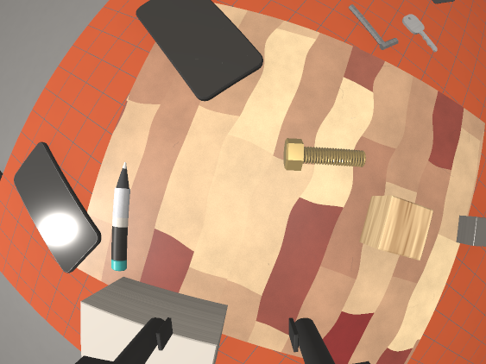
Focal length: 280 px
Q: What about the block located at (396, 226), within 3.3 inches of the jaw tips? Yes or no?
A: No
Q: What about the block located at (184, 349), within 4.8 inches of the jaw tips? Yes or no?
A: Yes
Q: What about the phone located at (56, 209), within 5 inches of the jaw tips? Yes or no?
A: No
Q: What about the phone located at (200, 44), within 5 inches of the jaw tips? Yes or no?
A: No
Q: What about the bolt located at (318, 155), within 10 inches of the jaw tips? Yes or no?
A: Yes
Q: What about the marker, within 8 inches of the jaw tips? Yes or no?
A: Yes
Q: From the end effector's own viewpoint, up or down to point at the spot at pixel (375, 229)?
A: Head up to aim at the spot at pixel (375, 229).
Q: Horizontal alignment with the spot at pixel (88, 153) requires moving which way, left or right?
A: Should be left.
